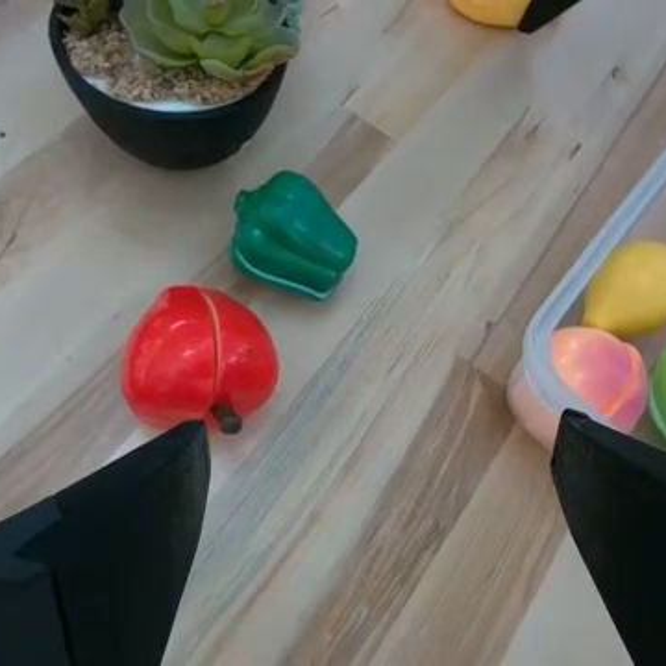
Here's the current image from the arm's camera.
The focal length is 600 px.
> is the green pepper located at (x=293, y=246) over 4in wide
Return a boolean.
false
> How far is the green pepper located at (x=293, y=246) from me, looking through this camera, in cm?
25.5cm
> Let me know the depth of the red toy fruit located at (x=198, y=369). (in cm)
21.4cm
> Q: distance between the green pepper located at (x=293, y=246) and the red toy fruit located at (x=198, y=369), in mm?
72mm
